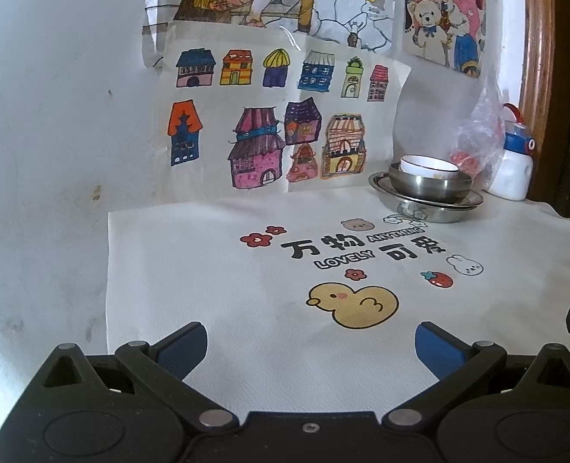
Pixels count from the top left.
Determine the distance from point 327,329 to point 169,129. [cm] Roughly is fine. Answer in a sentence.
I get 30cm.

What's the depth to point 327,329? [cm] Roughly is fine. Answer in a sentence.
The camera is 21cm from point 327,329.

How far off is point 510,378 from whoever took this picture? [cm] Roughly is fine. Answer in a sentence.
The depth is 7cm.

